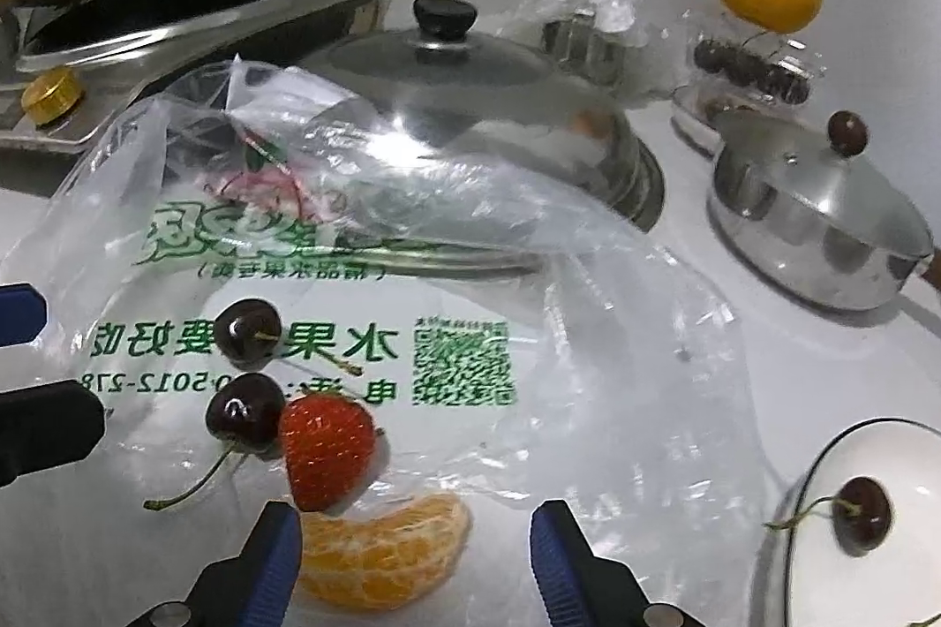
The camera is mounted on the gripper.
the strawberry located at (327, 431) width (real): 3.0 cm
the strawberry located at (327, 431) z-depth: 16.8 cm
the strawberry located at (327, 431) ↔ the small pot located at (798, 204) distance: 26.2 cm
